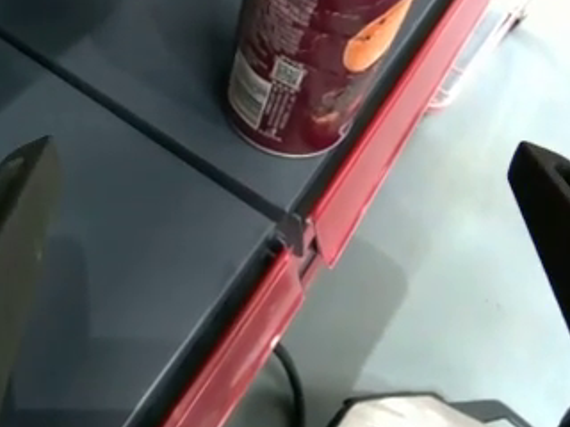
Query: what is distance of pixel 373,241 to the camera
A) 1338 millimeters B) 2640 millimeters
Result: A
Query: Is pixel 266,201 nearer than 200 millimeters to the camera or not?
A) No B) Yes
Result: A
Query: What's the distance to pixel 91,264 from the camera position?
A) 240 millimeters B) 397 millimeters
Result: A
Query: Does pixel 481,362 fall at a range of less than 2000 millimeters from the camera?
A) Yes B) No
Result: A
